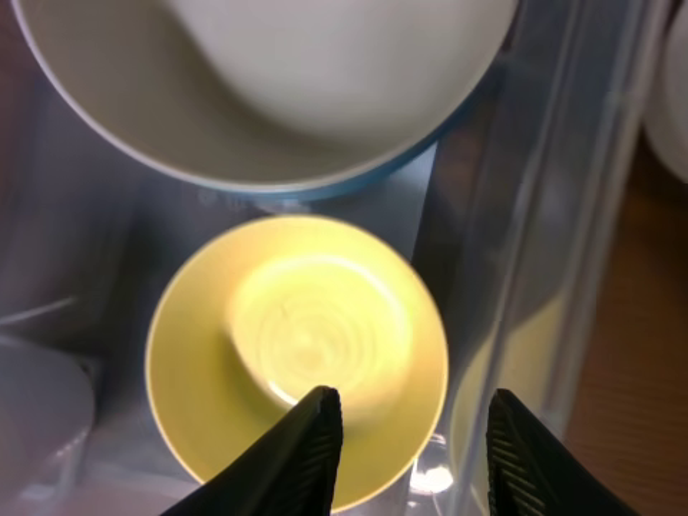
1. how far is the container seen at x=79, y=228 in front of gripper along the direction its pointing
155 mm
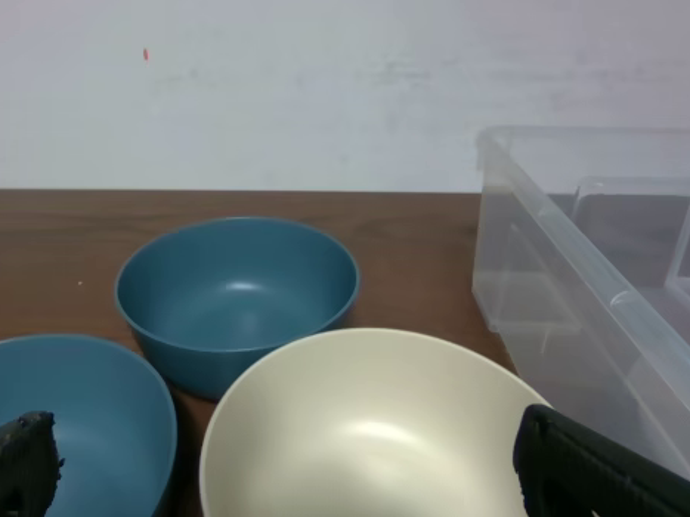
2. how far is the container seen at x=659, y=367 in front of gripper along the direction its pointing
57 mm
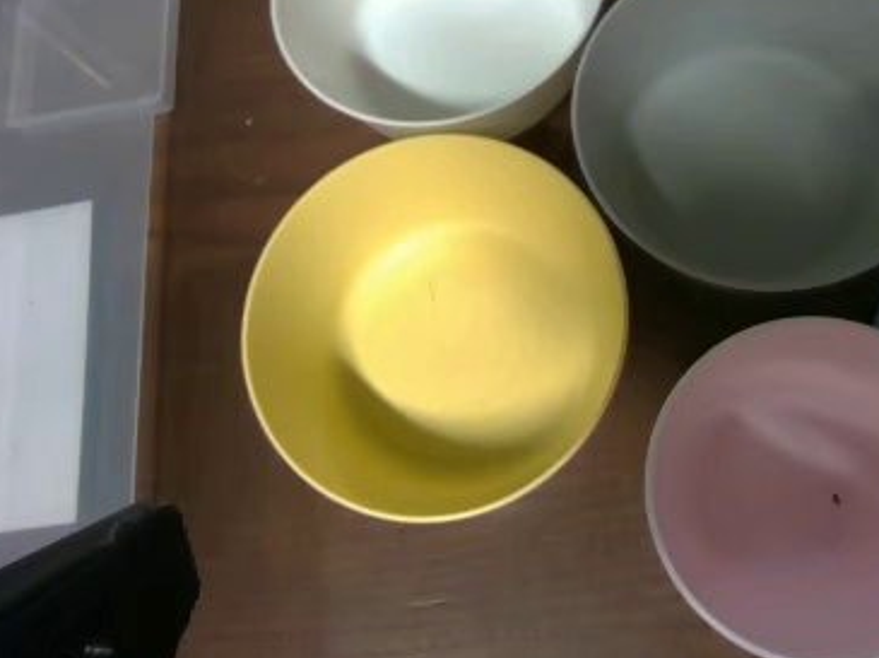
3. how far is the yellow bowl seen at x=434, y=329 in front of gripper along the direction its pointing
175 mm
